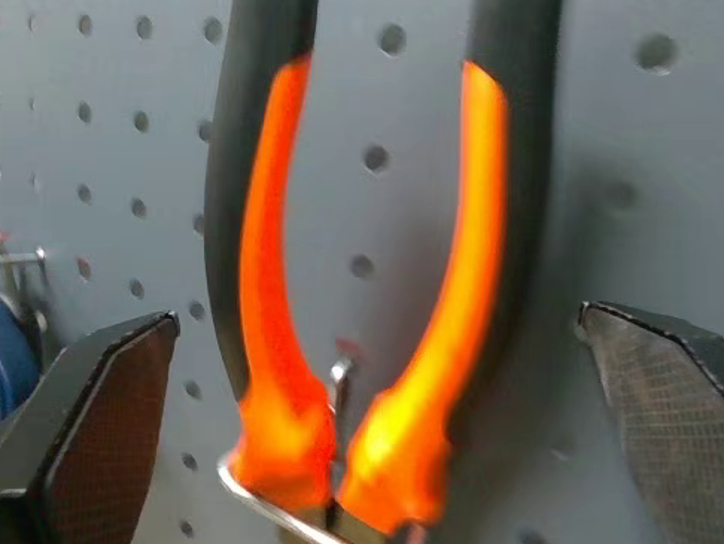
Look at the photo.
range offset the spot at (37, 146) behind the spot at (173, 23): 3cm.
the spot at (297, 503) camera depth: 11cm.
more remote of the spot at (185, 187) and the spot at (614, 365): The spot at (185, 187).
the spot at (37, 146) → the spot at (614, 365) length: 17cm.
